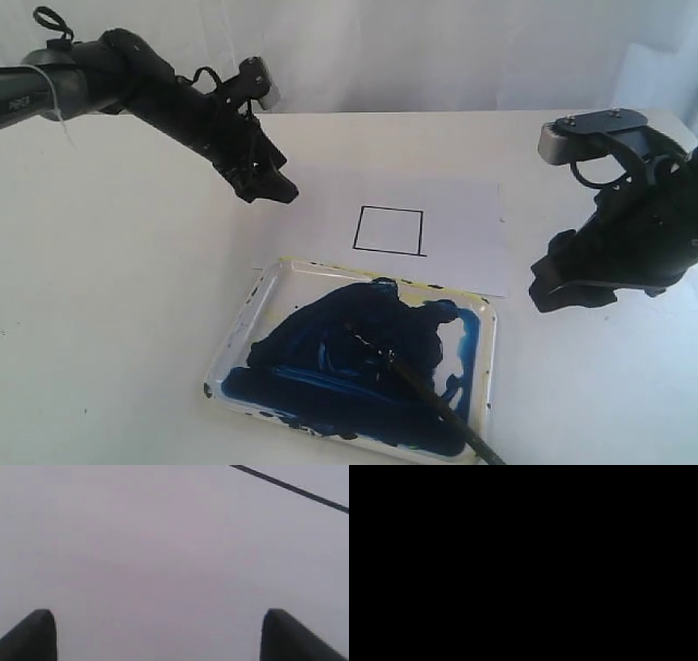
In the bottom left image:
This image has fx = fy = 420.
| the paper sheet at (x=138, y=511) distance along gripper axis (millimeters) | 116 |
